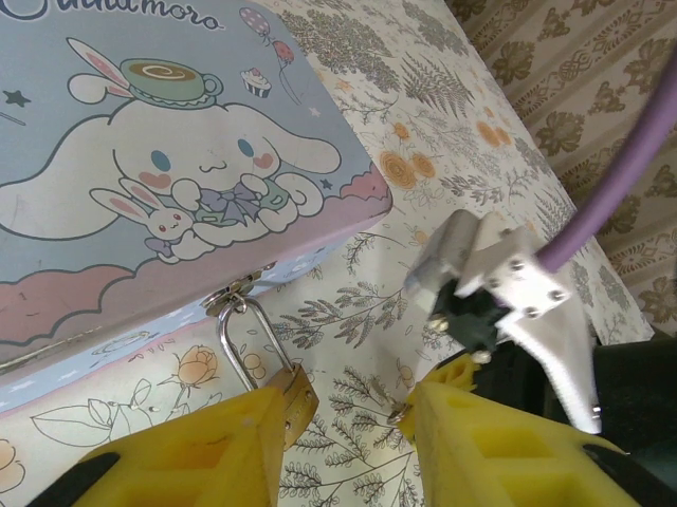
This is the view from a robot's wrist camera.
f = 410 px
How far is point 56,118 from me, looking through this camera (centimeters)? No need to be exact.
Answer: 12 centimeters.
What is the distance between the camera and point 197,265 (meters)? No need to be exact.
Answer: Close to 0.13 meters.
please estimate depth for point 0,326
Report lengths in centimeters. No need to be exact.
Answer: Maybe 9 centimeters.
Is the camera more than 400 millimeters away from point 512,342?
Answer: No
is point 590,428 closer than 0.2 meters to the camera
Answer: Yes
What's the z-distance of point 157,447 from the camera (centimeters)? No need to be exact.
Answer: It's roughly 7 centimeters from the lens.
